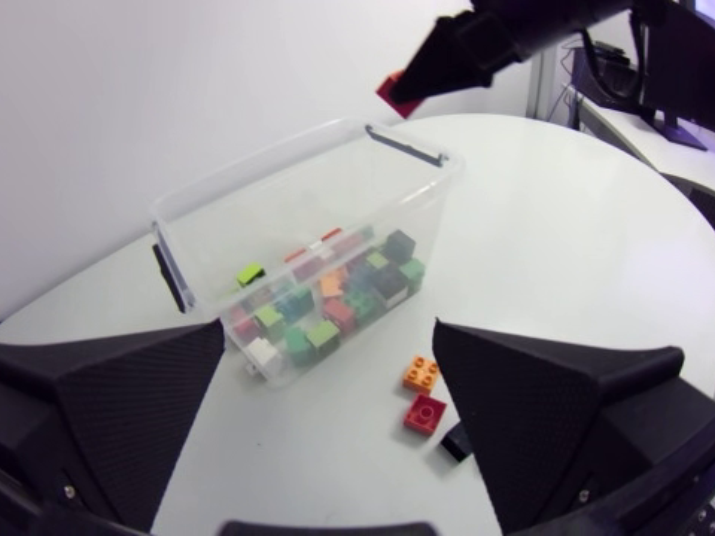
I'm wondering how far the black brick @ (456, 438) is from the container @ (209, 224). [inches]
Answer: around 13.1 inches
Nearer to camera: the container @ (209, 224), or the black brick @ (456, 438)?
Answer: the black brick
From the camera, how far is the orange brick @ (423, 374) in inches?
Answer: around 12.9 inches
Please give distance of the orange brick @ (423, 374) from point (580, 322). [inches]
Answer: around 9.0 inches
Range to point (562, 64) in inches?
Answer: around 42.9 inches
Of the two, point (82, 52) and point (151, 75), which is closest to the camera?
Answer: point (82, 52)
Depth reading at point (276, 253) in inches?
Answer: around 17.1 inches
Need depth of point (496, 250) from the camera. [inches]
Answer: around 18.5 inches
